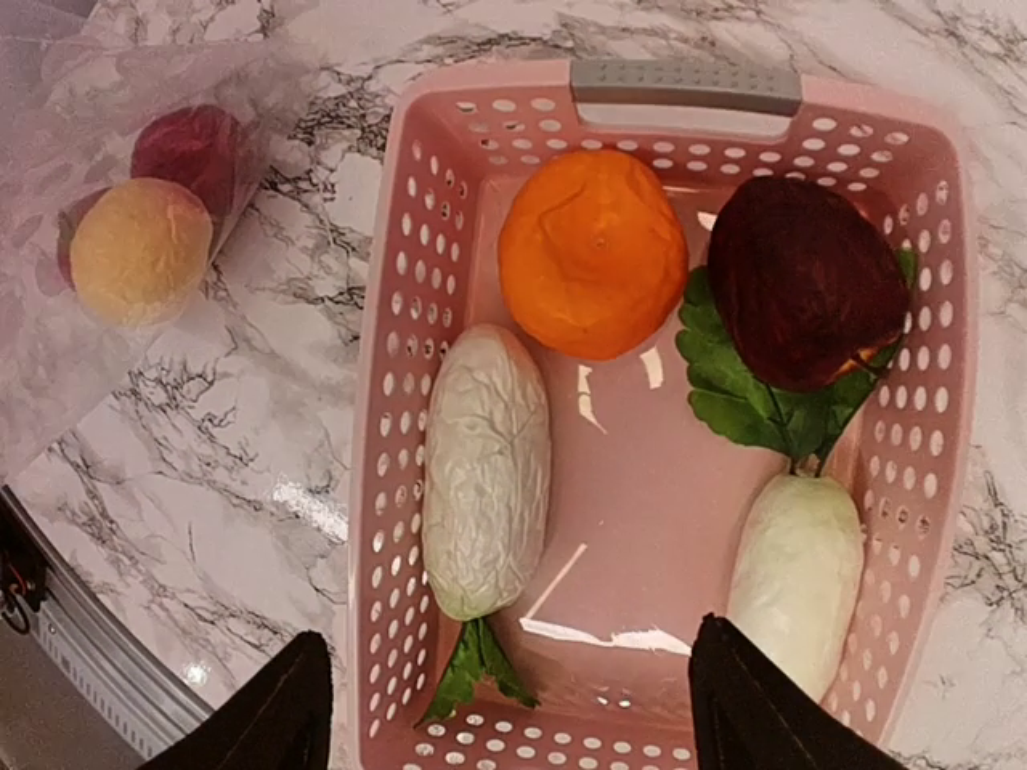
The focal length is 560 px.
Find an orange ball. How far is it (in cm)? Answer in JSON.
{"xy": [592, 252], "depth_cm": 19.4}
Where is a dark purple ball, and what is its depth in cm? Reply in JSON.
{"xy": [804, 276], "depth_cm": 16.2}
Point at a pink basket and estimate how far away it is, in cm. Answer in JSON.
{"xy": [384, 401], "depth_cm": 19.6}
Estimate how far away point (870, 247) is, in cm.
16.0
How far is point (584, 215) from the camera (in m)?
0.20
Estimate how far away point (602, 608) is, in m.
0.24
